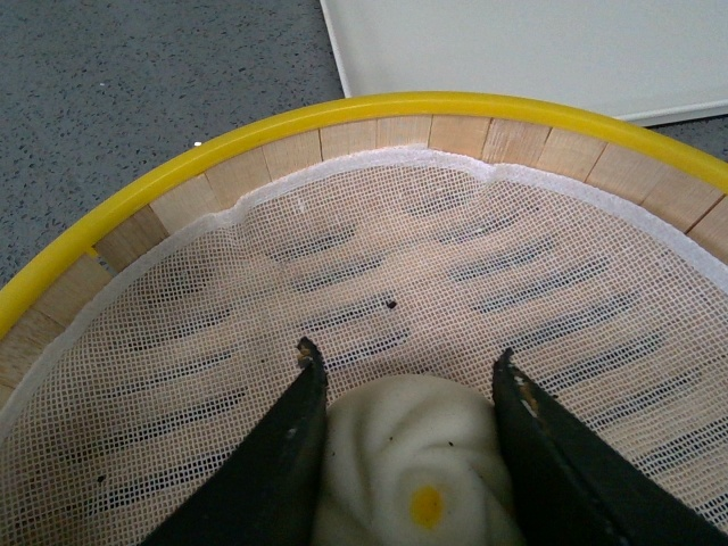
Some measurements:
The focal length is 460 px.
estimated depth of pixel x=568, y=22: 26.4 centimeters
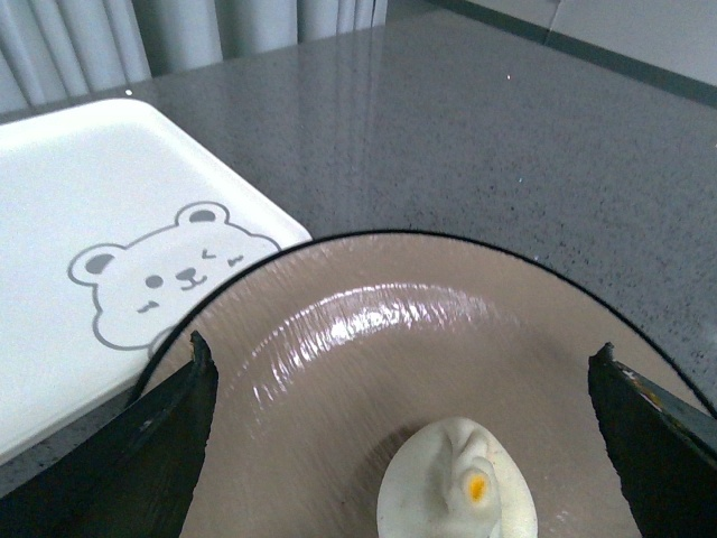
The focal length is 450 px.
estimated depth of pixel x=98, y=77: 41.9 centimeters
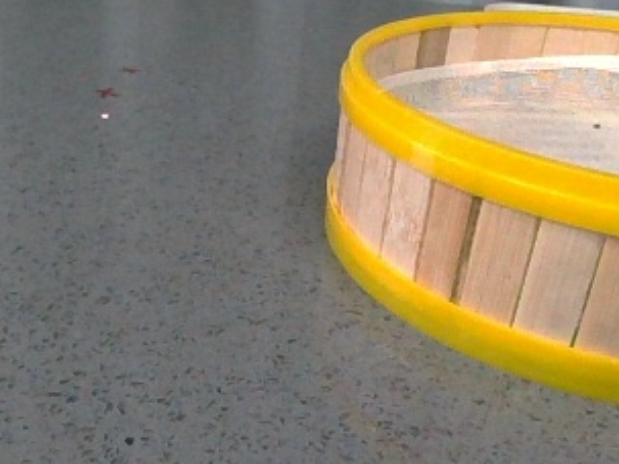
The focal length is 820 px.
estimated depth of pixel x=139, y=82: 49.7 centimeters
